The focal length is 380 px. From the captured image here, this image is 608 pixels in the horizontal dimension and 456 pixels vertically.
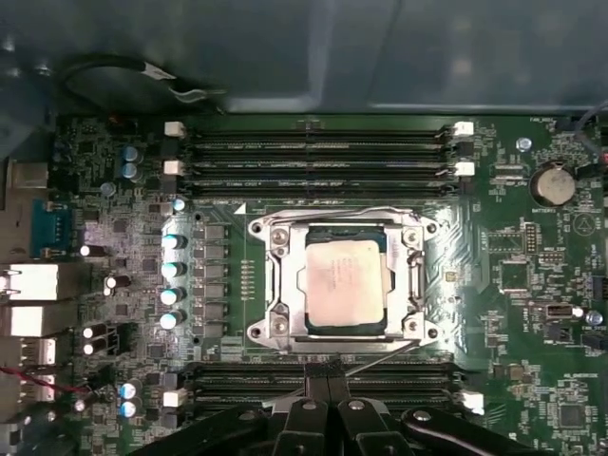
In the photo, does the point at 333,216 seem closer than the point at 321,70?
No

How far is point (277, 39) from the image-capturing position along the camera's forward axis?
0.459 feet

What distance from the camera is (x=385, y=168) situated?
0.202 meters

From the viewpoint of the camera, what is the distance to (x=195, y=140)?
200mm

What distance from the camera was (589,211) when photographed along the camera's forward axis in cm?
20.4

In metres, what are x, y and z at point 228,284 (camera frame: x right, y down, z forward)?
(-0.039, 0.028, 0.202)

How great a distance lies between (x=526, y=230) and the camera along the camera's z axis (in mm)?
204

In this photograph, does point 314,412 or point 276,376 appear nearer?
point 314,412

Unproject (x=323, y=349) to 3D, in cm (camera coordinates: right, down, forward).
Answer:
(1.1, 6.2, 19.9)

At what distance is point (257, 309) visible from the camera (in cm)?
20.1

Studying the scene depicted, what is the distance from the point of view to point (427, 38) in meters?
0.137

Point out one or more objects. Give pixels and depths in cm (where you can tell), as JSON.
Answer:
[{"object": "thin wire lever", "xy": [393, 352]}, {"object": "green motherboard", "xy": [513, 285], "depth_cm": 20.2}, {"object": "cpu cover", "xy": [411, 285], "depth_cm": 19.6}]

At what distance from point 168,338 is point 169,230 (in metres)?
0.058

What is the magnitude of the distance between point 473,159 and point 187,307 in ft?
0.573

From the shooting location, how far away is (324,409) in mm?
106

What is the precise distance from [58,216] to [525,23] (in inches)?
8.91

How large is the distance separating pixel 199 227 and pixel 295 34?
0.360 ft
